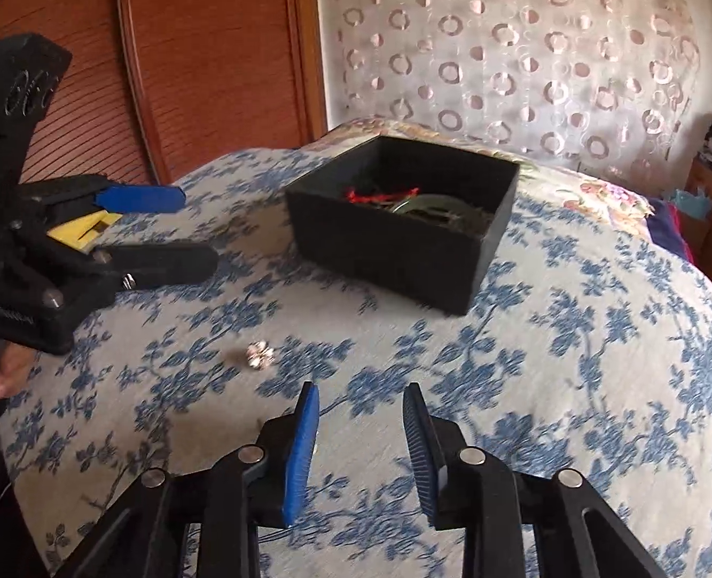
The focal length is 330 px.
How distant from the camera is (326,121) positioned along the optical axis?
7.354 feet

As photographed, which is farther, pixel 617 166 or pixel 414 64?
pixel 414 64

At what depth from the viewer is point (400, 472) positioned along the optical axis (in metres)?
0.124

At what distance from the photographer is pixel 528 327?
176 millimetres

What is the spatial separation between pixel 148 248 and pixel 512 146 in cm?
212.7

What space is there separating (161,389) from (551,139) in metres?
2.136

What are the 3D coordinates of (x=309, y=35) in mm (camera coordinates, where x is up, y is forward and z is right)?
(1708, 1706, -314)

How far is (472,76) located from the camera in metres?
1.578

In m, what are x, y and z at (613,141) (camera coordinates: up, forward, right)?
(0.900, 1.331, 1.486)

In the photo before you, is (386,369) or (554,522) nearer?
(554,522)

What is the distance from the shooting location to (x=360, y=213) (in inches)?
7.05

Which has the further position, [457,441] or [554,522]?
[457,441]

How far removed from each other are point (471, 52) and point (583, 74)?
0.670 m

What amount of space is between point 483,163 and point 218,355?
0.236 meters

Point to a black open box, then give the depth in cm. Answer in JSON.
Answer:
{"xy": [395, 240], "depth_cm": 17.8}

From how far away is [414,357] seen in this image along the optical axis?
16.8 cm

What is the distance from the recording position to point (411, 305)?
0.645 ft

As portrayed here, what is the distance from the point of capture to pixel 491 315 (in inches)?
7.31
